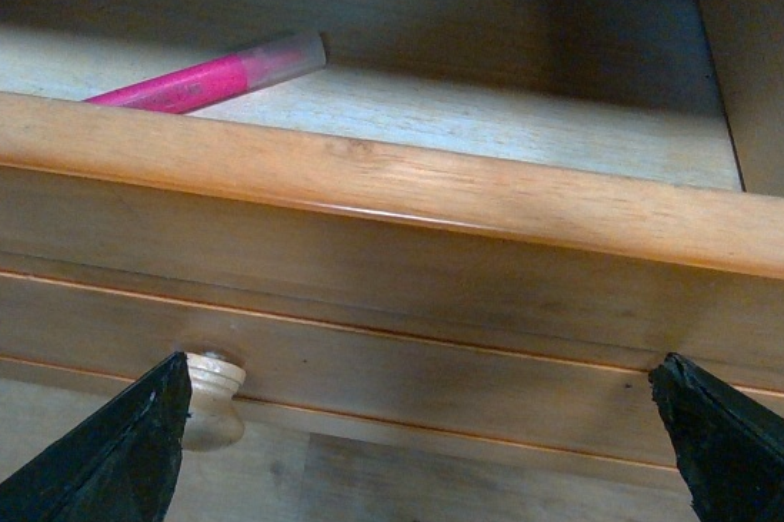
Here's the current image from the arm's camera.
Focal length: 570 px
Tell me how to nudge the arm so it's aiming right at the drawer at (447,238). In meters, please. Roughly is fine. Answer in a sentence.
To center the drawer at (447,238) on the tool axis, the gripper moves 0.00 metres right and 0.03 metres up.
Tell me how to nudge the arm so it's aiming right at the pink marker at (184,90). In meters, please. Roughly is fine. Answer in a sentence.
To center the pink marker at (184,90) on the tool axis, the gripper moves 0.08 metres left and 0.01 metres up.
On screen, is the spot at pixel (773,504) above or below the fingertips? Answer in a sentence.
In the frame, the spot at pixel (773,504) is below the fingertips.
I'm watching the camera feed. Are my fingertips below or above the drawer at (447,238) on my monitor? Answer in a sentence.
The fingertips appear below the drawer at (447,238) in the camera image.
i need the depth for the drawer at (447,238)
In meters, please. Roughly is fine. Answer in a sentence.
The distance between the camera and the drawer at (447,238) comes out to 0.07 metres.
